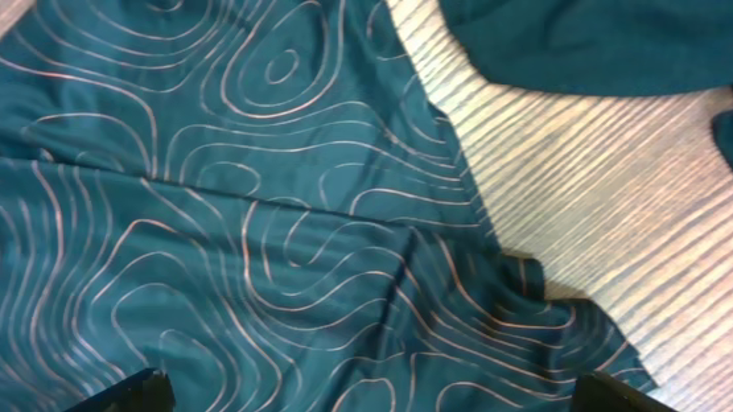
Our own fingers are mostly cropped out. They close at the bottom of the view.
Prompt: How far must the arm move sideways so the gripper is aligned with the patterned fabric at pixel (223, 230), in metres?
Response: 0.105 m to the left

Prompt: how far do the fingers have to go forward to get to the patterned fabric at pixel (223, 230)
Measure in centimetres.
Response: 20.3 cm

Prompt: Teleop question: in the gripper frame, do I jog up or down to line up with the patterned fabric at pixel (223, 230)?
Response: down

